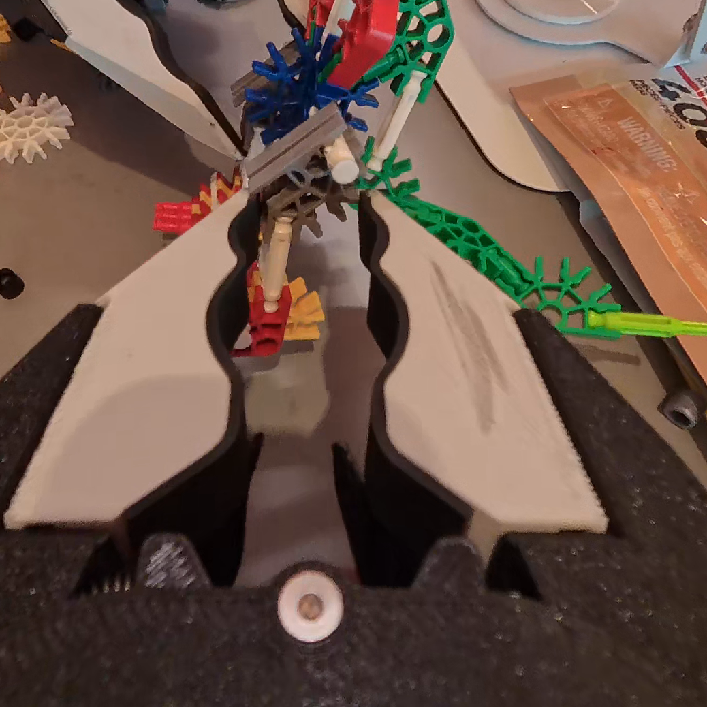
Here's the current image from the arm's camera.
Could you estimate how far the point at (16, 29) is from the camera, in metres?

Roughly 0.238 m.

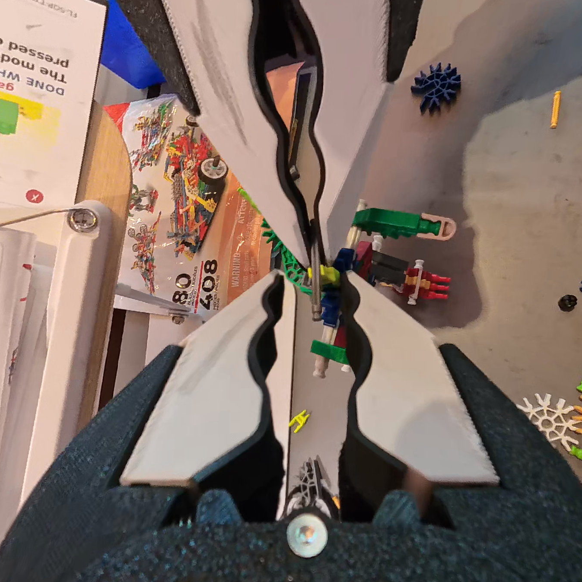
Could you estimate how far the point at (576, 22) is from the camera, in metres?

Roughly 0.250 m.

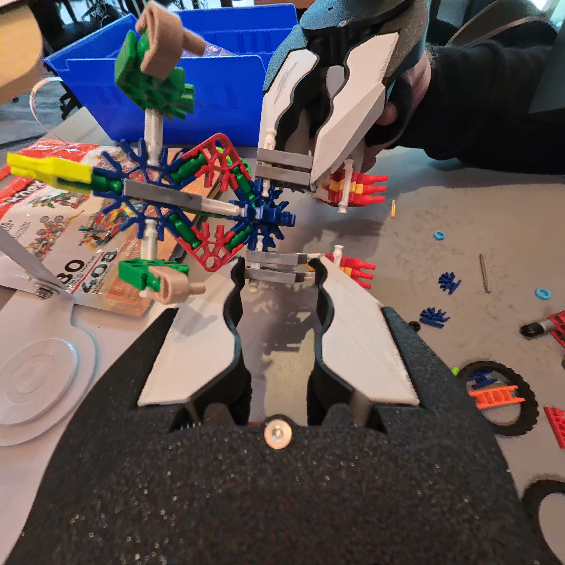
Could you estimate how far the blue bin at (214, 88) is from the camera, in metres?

Roughly 0.284 m.

